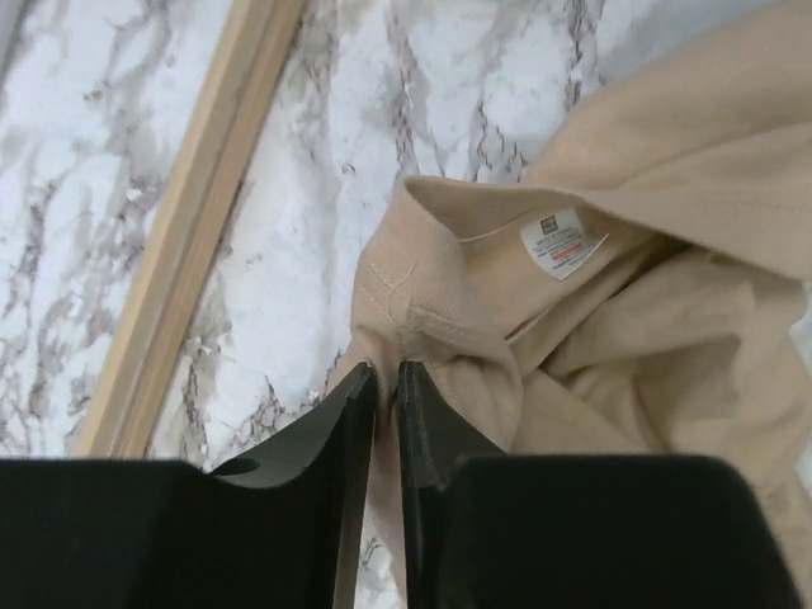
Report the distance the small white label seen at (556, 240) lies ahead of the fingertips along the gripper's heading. Close to 2.3 in.
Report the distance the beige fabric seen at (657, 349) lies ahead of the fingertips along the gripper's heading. Close to 1.1 in.
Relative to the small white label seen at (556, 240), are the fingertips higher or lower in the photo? The fingertips are lower in the photo.
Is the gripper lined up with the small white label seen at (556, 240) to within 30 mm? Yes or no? No.
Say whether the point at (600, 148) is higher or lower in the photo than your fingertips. The point at (600, 148) is higher in the photo.
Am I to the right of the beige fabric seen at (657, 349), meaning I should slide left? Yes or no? No.
